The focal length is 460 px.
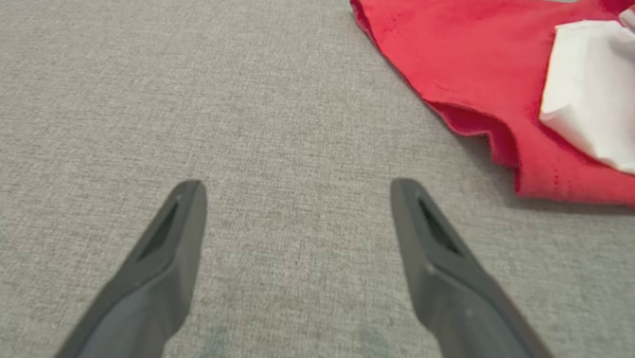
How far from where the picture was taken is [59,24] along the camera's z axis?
269mm

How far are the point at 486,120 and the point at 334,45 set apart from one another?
0.332 ft

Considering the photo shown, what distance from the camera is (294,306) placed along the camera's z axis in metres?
0.149

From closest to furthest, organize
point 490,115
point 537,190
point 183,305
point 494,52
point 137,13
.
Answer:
point 183,305 → point 537,190 → point 490,115 → point 494,52 → point 137,13

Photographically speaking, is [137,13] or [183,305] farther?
[137,13]

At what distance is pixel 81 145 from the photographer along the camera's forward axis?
0.629 feet

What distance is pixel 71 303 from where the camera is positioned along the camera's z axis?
0.479ft

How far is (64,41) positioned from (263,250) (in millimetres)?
184

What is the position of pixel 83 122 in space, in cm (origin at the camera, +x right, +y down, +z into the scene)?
(-10.3, -2.5, 20.2)

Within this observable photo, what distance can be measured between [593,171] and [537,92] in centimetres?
5.7

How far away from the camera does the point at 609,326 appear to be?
0.150 m

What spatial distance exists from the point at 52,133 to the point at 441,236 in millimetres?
178

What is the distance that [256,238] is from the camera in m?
0.165

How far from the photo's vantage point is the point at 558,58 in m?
0.221

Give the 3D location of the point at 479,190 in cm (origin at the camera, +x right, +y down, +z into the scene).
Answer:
(6.4, 0.5, 18.5)

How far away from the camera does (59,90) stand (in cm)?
21.8

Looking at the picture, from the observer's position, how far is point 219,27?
0.267m

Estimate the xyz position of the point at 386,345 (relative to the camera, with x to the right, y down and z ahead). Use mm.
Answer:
(21, 51, 143)

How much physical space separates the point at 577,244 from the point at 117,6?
283 millimetres

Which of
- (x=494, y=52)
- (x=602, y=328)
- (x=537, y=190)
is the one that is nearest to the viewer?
(x=602, y=328)

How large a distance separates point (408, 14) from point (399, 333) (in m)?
0.194

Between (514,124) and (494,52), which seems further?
(494,52)

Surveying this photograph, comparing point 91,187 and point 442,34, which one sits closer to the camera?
point 91,187
